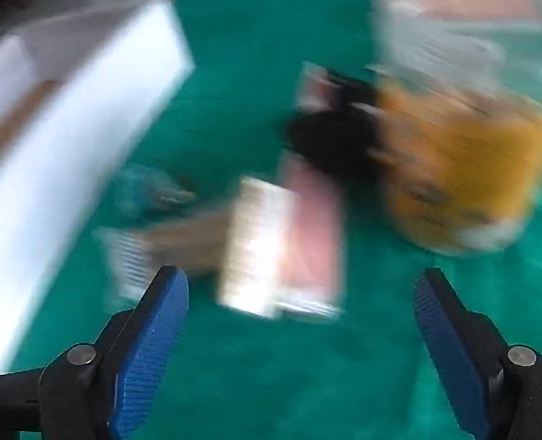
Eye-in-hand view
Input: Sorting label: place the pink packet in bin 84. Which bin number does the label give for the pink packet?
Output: The label says bin 84.
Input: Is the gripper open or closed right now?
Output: The gripper is open.
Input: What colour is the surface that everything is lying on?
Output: Dark green
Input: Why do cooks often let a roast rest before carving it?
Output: Resting helps the meat keep more of its juices when it is cut.
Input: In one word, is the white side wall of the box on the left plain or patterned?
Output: Plain
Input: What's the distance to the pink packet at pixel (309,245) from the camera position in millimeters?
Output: 231 mm
